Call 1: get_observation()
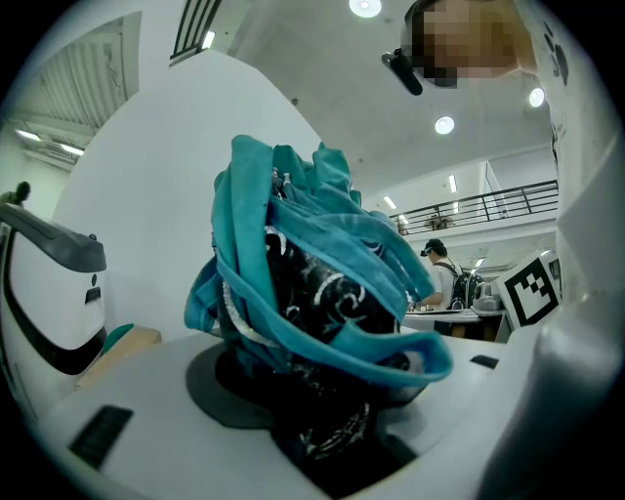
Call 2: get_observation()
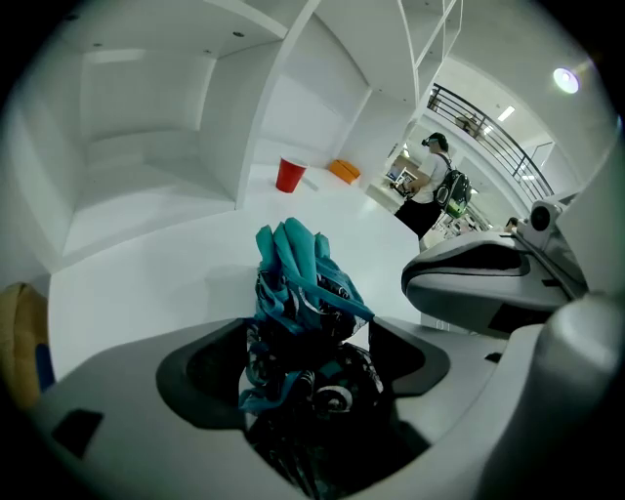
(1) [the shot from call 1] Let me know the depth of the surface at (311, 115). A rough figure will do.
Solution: 2.8 m
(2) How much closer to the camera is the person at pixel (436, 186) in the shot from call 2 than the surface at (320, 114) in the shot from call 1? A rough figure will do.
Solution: 1.6 m
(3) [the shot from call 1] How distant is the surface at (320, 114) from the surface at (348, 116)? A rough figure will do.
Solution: 0.6 m
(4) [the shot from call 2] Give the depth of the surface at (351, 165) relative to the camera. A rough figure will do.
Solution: 0.7 m
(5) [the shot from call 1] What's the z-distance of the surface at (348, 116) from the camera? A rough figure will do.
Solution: 2.7 m
